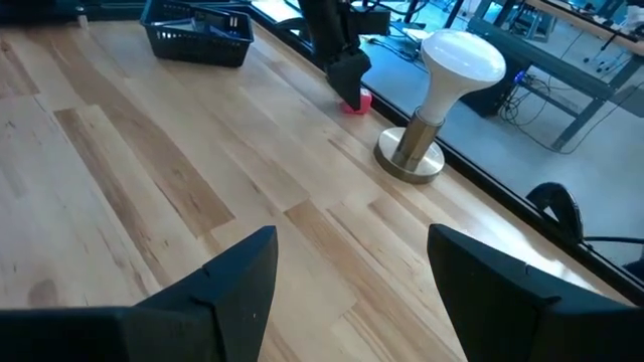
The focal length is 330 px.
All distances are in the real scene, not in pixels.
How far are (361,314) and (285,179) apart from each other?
0.567 ft

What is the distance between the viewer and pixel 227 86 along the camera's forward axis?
1.607ft

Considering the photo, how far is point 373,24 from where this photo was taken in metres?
0.450

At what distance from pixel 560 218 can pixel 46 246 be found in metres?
0.553

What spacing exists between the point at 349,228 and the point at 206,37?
360 millimetres

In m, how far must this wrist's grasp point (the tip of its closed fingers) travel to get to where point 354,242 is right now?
0.240

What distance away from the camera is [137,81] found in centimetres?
44.0

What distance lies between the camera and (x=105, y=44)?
480mm

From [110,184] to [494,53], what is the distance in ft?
1.363

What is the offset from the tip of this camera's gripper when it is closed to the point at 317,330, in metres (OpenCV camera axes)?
(-0.020, 0.104, 0.159)

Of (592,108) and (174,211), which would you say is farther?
(592,108)

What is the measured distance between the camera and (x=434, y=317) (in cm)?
30.5

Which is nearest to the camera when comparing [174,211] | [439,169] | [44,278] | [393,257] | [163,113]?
[44,278]

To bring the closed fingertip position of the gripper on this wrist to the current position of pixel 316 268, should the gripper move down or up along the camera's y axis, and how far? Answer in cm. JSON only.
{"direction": "down", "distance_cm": 6.4}

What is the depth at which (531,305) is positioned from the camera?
6.1cm

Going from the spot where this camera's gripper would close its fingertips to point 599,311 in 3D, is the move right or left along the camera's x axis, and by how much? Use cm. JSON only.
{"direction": "right", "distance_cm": 3.0}

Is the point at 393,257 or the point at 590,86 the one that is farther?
the point at 590,86

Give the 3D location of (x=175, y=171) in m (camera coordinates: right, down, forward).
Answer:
(-0.165, -0.011, 0.349)

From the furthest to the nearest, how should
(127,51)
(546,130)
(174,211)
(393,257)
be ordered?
(546,130) > (127,51) > (393,257) > (174,211)

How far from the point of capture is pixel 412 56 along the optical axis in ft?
10.007

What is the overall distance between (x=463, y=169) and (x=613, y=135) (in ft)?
11.976

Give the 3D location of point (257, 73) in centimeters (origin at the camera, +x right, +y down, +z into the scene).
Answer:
(-12.0, -17.8, 53.9)

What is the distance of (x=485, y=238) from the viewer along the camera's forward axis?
40.0 cm

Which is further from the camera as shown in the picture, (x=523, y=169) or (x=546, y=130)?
(x=546, y=130)

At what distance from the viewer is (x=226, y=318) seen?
0.209 ft

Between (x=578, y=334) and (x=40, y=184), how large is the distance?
390mm

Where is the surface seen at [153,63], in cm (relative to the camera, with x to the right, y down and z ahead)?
(-26.1, -17.5, 48.1)
